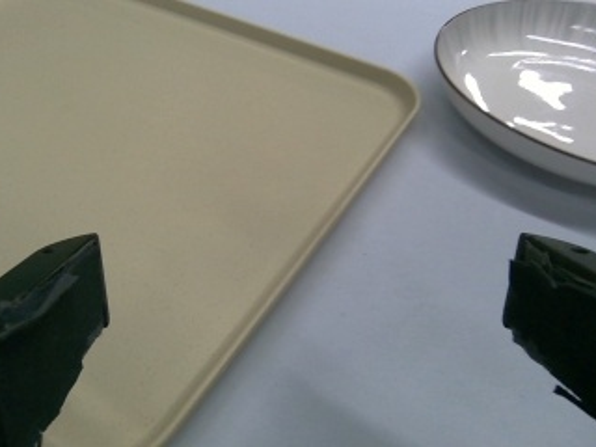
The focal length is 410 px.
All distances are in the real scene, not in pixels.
Distance from point (436, 323) to point (315, 21)?
=> 27.1 cm
Taking depth into account, what's the distance between point (190, 380) and the plate near (563, 88)?
=> 29.5 cm
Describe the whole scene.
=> A beige tray with a raised rim fills much of the left side of a pale, bluish-white surface. A shiny white dish with a dark rim sits at the upper right, partly out of view. Two dark gripper fingers reach in from the left and right edges.
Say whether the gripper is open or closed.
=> The gripper is open, with its two dark fingers spread apart.
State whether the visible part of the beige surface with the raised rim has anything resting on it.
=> Nothing resting on it
